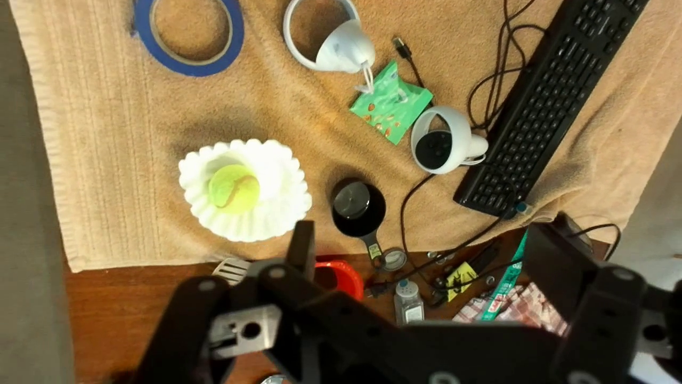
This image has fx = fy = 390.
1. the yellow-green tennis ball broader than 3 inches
nope
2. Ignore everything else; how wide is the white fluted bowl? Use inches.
5.8
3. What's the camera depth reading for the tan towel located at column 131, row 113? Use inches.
18.0
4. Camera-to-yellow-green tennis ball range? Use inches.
18.6
